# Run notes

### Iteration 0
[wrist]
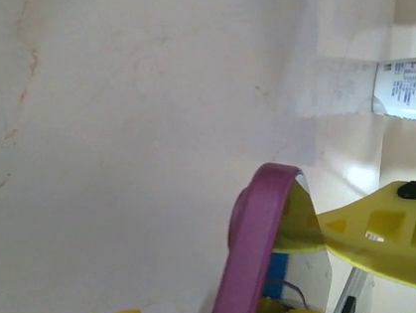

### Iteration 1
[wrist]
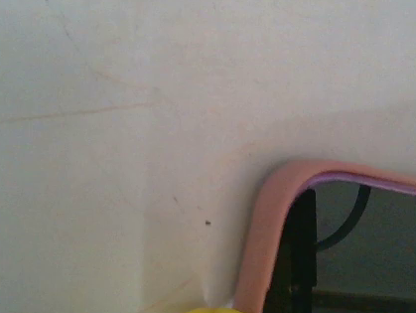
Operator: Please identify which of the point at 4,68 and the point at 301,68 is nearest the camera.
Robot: the point at 4,68
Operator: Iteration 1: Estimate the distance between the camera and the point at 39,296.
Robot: approx. 75 mm
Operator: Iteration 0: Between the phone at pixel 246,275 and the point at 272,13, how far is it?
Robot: approx. 176 mm
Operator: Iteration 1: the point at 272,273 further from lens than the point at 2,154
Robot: yep
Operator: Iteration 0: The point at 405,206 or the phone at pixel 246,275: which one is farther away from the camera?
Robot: the point at 405,206
